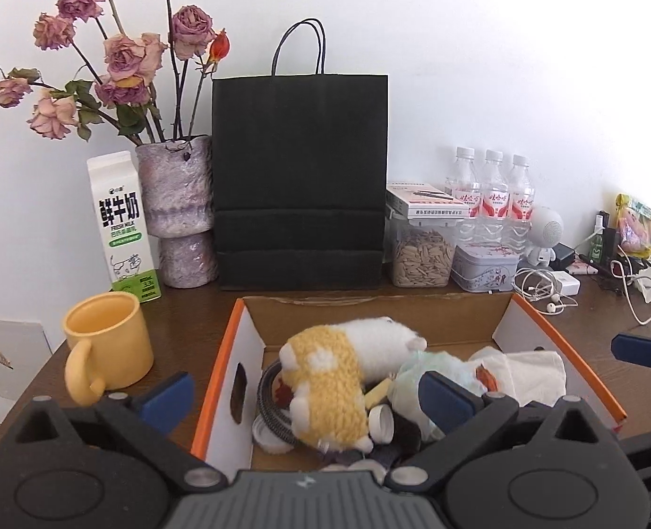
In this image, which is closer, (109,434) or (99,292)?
(109,434)

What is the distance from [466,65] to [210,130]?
0.469 metres

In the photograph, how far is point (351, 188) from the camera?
1.634ft

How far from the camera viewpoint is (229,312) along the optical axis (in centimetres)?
48.0

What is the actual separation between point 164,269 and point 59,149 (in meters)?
0.368

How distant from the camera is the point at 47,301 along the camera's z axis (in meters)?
0.659

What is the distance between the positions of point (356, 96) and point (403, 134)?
0.159 m

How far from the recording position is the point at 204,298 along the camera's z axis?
0.515m

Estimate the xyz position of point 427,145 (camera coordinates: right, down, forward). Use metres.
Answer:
(0.183, -0.214, 0.586)

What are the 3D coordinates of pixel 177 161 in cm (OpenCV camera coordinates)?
(-21.0, -15.1, 46.0)

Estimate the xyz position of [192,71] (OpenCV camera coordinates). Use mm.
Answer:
(-221, -335, 507)

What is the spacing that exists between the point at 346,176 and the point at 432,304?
0.722ft

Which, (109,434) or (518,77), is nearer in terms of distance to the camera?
(109,434)

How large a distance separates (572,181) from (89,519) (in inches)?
33.56

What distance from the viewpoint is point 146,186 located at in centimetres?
47.1

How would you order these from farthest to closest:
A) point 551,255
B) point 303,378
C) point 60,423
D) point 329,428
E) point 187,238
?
point 551,255 → point 187,238 → point 303,378 → point 329,428 → point 60,423

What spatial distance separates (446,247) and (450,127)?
0.226 m

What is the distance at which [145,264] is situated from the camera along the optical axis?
48.4cm

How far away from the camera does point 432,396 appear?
0.118 m

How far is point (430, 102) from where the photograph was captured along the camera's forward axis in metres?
0.558

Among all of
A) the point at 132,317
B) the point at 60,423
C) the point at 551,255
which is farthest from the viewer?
the point at 551,255

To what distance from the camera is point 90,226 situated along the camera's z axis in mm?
603

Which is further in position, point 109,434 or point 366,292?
point 366,292
